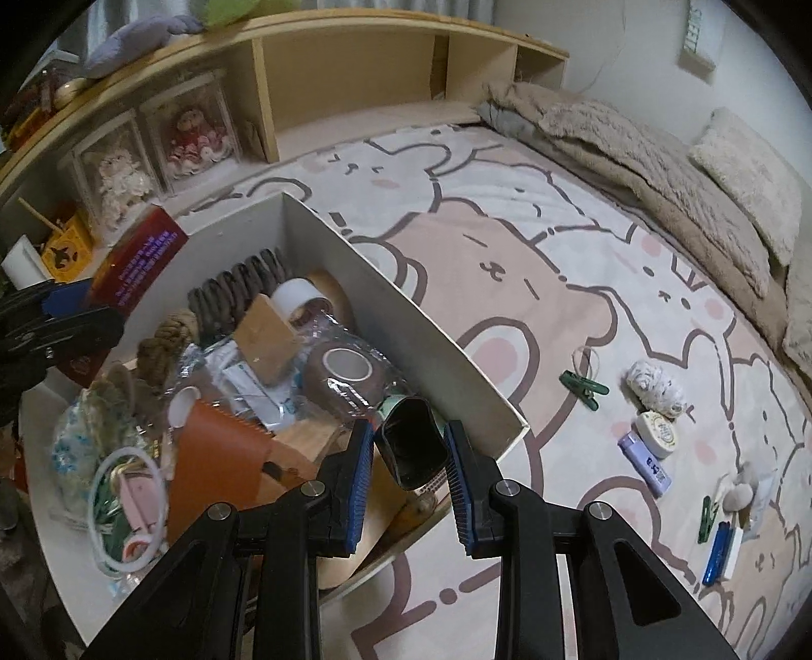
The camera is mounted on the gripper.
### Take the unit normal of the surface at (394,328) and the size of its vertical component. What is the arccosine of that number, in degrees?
80°.

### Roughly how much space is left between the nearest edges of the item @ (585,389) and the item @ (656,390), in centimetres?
4.4 cm.

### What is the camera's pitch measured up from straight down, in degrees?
34°.

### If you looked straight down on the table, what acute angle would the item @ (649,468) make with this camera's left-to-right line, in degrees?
57°.

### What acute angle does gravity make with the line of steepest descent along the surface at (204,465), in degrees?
62°.

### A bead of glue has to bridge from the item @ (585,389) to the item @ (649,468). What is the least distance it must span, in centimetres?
4.2 cm.

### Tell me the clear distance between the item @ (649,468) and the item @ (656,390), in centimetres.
3.8 cm.

